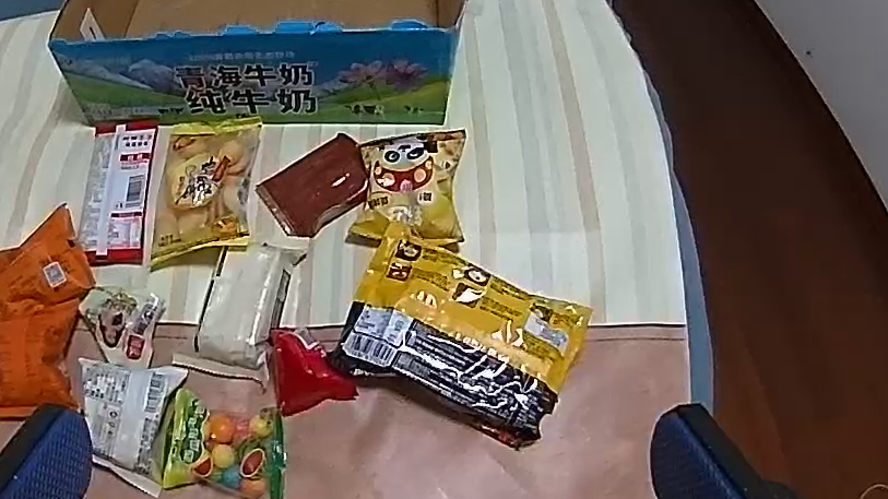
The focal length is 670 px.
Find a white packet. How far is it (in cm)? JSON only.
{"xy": [121, 407], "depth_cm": 42.9}
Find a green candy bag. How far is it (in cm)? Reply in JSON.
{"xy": [227, 446], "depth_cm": 42.6}
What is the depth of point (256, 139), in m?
0.54
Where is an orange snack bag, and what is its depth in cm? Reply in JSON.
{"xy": [26, 316], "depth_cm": 46.3}
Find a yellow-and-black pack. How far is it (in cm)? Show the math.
Pixel: (464, 342)
Edge pixels: (358, 289), (563, 382)
Span in the image = sqrt((563 - 358)^2 + (382 - 289)^2) = 225 px
Real span ≈ 15.6 cm
Distance = focal length * real span / span in the image = 670 * 15.6 / 225 = 46.5 cm
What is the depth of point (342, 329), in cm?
47.5
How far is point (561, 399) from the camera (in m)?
0.45
